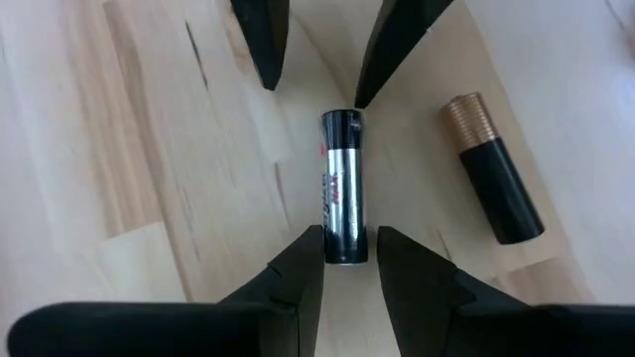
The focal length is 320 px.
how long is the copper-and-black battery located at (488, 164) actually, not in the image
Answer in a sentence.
Based on the photo, the length of the copper-and-black battery located at (488, 164) is estimated at 49 millimeters.
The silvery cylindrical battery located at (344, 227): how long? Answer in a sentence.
At its longest, the silvery cylindrical battery located at (344, 227) measures roughly 49 millimeters.
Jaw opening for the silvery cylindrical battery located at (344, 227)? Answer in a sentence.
The width of the silvery cylindrical battery located at (344, 227) is 13 millimeters.
